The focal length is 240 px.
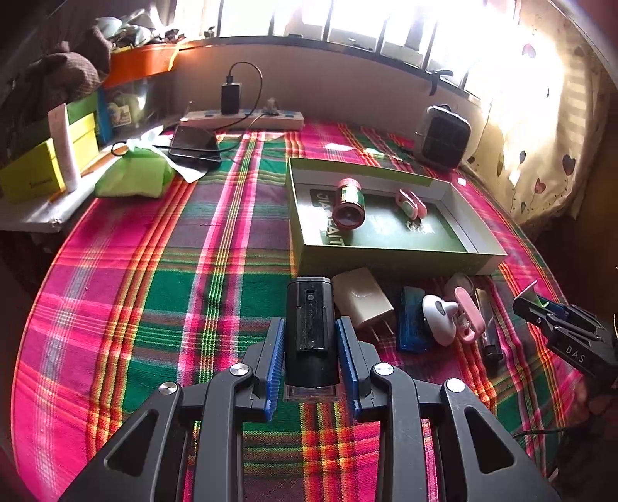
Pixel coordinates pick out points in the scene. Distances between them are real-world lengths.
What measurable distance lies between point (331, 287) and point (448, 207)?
0.28 m

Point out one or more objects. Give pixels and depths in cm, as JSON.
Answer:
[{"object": "white charger", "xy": [362, 301], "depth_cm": 15.5}, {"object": "phone", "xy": [196, 146], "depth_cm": 28.0}, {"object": "pink clip", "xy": [410, 202], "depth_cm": 26.0}, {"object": "green open box", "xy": [386, 252], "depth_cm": 16.9}, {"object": "power strip", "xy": [247, 119], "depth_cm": 39.6}, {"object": "green pouch", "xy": [133, 175], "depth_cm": 19.4}]

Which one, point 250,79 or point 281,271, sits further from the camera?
point 250,79

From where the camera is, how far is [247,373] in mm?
73

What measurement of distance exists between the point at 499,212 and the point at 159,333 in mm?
582

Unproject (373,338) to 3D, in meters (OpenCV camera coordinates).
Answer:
(0.046, 0.054, 0.157)

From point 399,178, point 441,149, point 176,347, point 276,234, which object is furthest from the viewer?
point 441,149

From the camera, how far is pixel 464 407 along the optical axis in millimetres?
50

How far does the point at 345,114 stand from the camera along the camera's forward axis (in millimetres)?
536

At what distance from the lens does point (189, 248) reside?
0.612 feet

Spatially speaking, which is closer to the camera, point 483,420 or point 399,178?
point 483,420

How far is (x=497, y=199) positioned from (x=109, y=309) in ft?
2.77

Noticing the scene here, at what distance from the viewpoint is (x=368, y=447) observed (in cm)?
10.6

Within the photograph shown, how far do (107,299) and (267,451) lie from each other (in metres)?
0.16

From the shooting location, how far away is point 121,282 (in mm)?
151

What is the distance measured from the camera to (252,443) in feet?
0.33

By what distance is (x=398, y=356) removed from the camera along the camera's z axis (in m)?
0.15

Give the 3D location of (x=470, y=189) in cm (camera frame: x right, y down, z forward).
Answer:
(35.1, -15.9, 41.1)
